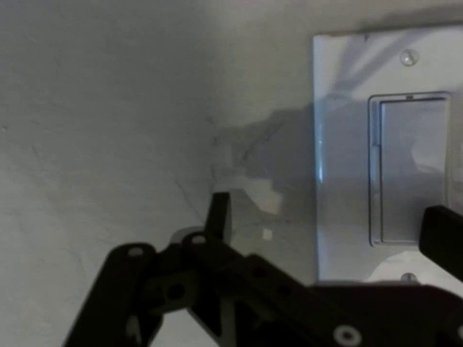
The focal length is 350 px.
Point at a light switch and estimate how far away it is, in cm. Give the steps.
Location: (408, 117)
Edge pixels: (409, 94), (409, 244)
Size in pixels = 244 − 94 = 150 px
Real size ≈ 6.3 cm
Distance from the camera = focal length × real size / size in pixels = 350 × 6.3 / 150 = 14.7 cm
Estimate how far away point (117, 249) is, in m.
0.109
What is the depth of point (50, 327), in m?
0.192
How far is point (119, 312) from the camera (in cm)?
8.5
